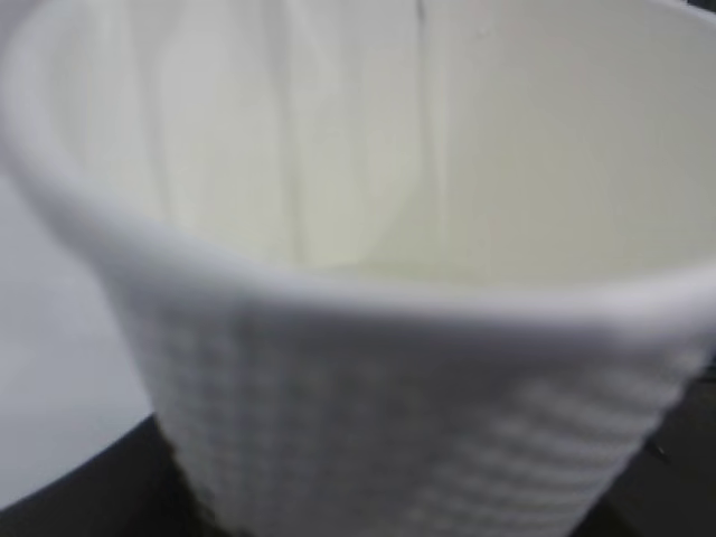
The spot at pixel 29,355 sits 443 mm from the camera.
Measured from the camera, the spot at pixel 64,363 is 435 mm away.
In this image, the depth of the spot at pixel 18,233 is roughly 590 mm.
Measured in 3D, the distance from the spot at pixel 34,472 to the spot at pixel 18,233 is 324 mm.
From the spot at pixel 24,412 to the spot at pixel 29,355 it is 62 mm.
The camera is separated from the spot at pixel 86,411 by 396 mm.
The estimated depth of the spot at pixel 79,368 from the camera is 430 mm.
